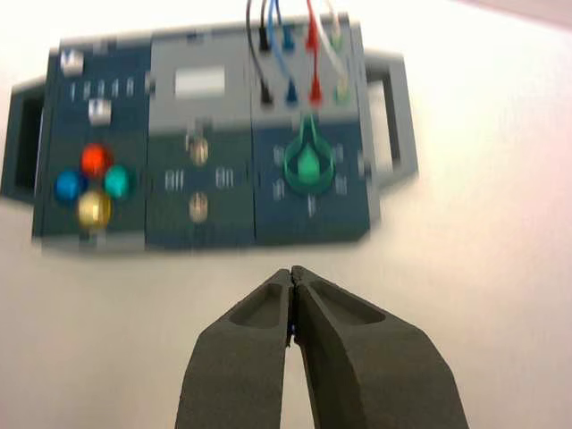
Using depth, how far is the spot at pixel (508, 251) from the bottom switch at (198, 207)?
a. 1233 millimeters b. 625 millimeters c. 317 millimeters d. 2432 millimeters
c
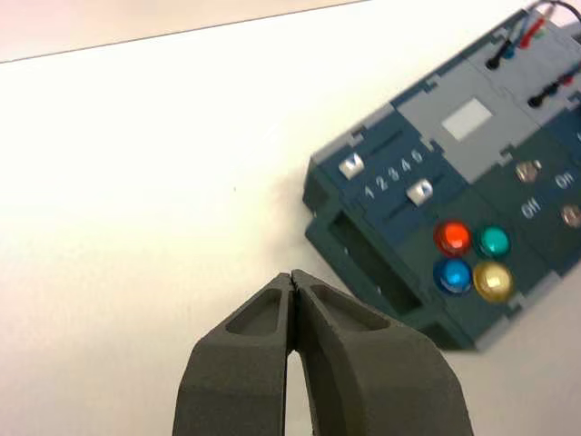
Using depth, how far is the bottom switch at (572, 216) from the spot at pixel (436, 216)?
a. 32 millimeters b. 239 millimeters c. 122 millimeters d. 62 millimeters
c
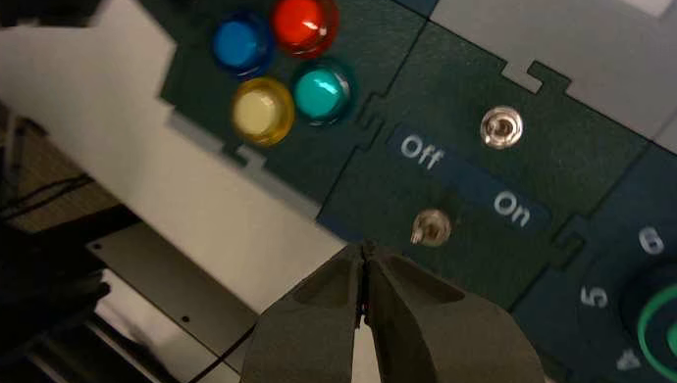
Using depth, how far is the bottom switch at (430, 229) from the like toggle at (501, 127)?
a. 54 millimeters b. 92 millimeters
a
